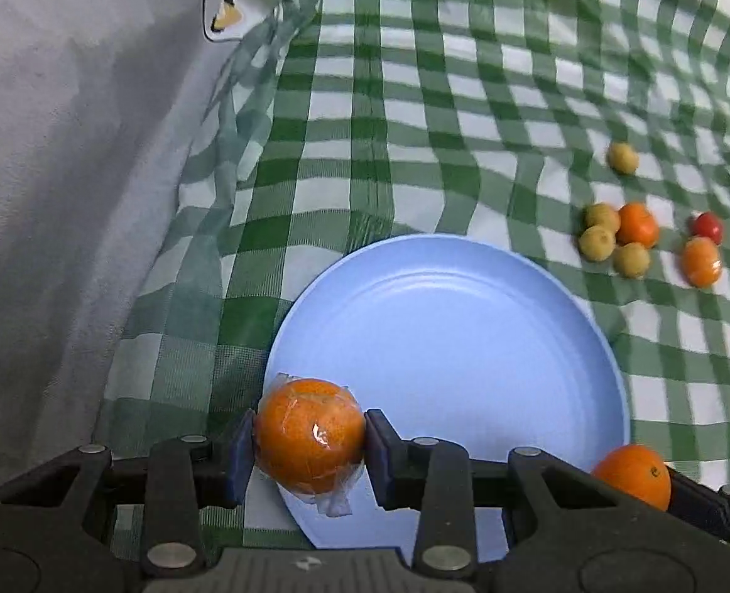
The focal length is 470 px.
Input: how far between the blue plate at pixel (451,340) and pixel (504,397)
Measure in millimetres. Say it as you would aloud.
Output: Forty-four millimetres.
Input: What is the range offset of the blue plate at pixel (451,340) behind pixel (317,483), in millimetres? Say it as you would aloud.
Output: One hundred thirty-two millimetres.
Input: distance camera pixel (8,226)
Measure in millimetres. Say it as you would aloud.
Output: One hundred fifty millimetres.
